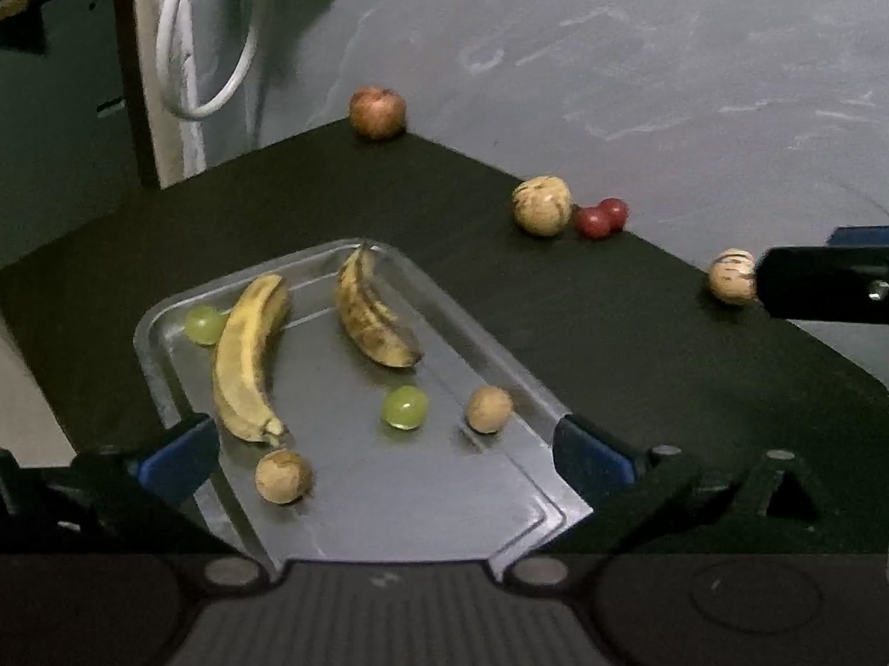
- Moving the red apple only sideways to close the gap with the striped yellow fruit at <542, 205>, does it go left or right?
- Right.
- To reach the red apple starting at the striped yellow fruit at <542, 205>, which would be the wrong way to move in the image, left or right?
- Right.
